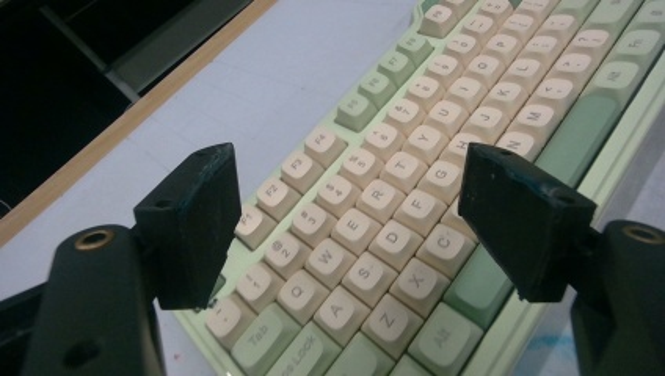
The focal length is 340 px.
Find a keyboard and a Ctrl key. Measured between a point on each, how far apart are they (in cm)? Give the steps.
Keyboard: at (363, 289), depth ~ 13.6 cm
Ctrl key: at (262, 343), depth ~ 13.6 cm
Offset across the image ~ 4.6 cm
Depth offset = 13.6 - 13.6 = 0.0 cm
Distance = sqrt(offset across the image**2 + depth offset**2) = sqrt(4.6**2 + 0.0**2) = 4.6 cm
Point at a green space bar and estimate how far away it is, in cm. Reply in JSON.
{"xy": [477, 293], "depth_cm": 12.2}
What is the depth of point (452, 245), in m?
0.134
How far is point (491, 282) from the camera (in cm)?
12.3
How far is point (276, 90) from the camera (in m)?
0.293
